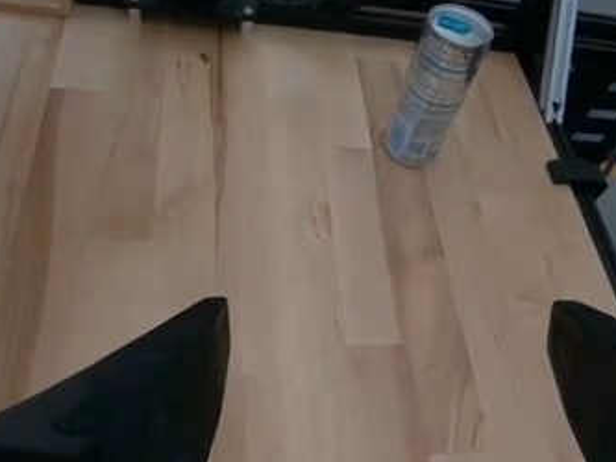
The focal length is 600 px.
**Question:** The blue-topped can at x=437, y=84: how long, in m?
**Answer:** Best guess, 0.142 m.

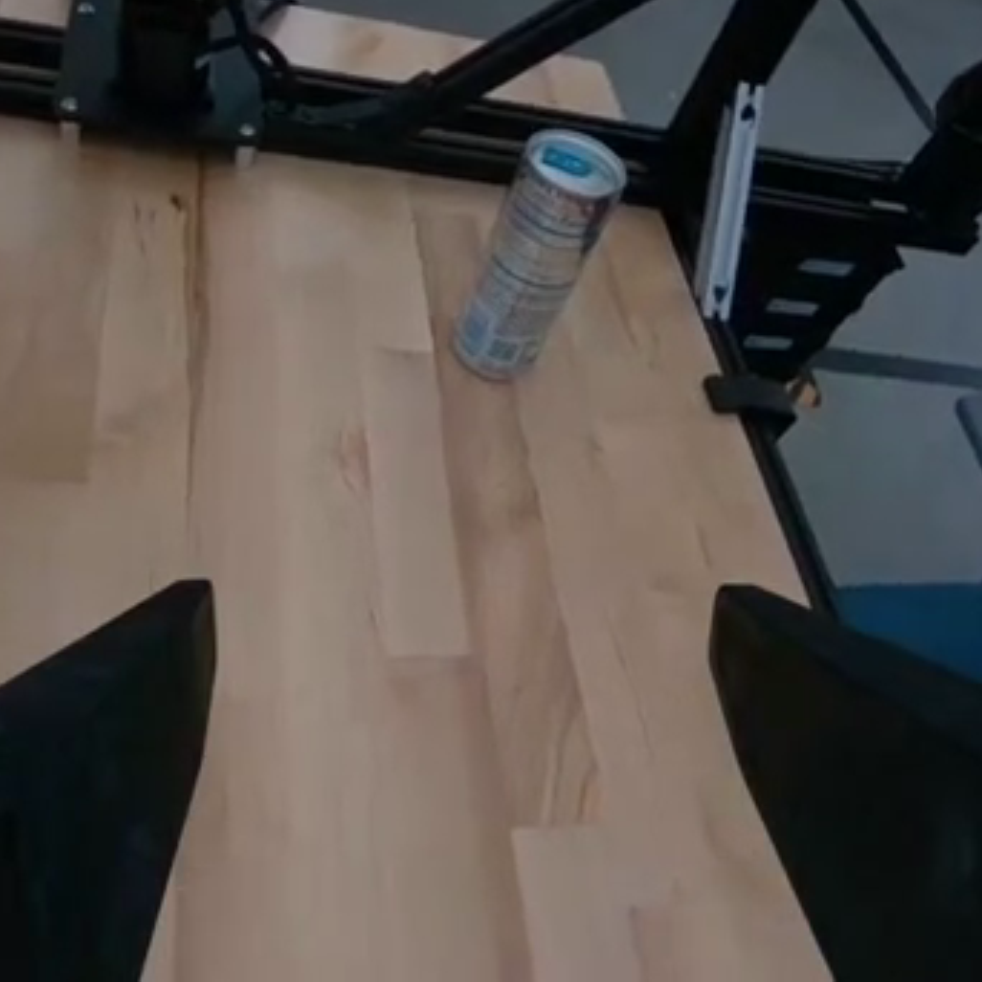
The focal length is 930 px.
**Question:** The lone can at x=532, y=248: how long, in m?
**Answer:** Best guess, 0.141 m.

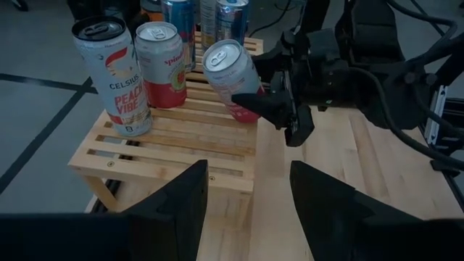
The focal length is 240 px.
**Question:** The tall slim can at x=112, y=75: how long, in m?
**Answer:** Best guess, 0.152 m.

